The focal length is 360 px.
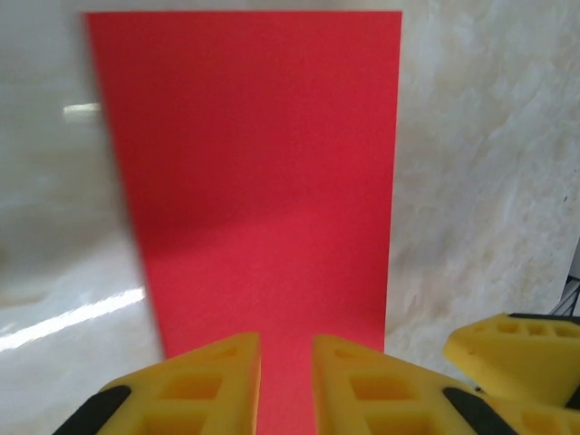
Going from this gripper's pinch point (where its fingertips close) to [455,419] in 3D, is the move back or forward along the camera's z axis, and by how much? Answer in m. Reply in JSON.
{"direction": "back", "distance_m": 0.038}

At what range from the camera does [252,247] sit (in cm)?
14.3

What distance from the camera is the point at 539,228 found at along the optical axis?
35.5 centimetres

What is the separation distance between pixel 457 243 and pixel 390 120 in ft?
0.418

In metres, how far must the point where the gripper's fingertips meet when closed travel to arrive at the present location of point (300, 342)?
0.089

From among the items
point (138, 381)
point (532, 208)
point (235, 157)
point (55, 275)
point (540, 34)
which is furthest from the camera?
point (532, 208)

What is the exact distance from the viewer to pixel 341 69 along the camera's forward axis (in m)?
0.144

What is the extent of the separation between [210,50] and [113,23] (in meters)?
0.028

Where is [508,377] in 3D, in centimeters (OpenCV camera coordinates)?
(10.1, 7.1, 15.9)

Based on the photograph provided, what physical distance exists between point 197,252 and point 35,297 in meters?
0.050

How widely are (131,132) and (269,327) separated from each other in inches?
4.00

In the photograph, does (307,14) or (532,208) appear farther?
(532,208)

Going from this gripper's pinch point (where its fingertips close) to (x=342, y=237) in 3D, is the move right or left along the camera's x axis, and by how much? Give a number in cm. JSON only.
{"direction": "right", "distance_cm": 2.7}

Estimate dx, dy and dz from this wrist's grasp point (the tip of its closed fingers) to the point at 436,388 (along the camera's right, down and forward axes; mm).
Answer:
(27, -4, -30)

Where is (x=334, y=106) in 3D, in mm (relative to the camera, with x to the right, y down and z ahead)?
(21, -47, 147)

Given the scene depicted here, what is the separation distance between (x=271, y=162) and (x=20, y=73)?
0.079 m

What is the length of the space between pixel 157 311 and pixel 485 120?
0.729 ft

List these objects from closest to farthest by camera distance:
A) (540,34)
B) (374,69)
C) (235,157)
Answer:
1. (235,157)
2. (374,69)
3. (540,34)

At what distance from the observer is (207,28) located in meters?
0.108

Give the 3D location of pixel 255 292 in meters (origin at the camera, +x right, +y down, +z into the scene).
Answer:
(-0.012, 0.030, 0.151)

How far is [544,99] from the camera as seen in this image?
0.272 meters

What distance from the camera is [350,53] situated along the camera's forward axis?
14.4 cm

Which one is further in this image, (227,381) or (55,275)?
(55,275)

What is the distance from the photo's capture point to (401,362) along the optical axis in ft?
0.244

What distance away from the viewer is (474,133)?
0.223 m

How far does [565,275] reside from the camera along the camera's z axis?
0.482 metres

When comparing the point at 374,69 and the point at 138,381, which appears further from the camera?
the point at 374,69
